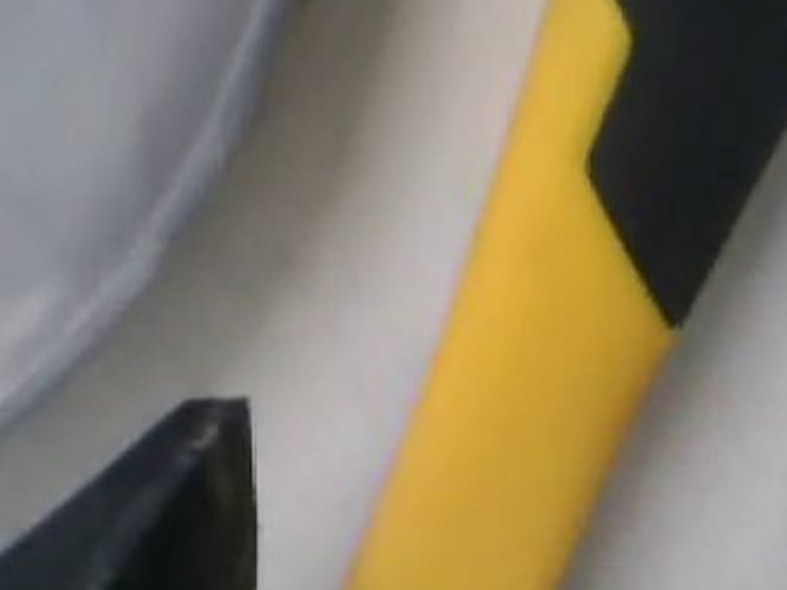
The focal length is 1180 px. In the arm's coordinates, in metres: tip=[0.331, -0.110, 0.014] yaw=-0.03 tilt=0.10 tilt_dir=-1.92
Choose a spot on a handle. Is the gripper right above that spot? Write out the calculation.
Handle: pixel (529, 341)
Where the gripper would land: (541, 372)
Offset right in the picture ≈ -0.001 m
Offset up in the picture ≈ 0.004 m
Picture right, in the arm's axes = (cos(yaw), sin(yaw)) = (cos(-0.03), sin(-0.03)) = (1.000, -0.030)
Picture up, in the arm's axes = (-sin(yaw), cos(yaw)) = (0.030, 1.000)
Move = offset right × picture right + offset up × picture up = -0.001 × (1.000, -0.030) + 0.004 × (0.030, 1.000) = (-0.001, 0.004) m
Goal = tip + move = (0.331, -0.110) + (-0.001, 0.004) = (0.330, -0.106) m
Length of the move = √((-0.001)² + 0.004²) = 0.004 m
Lined up (within 0.02 m)? 0.004 < 0.02, so yes
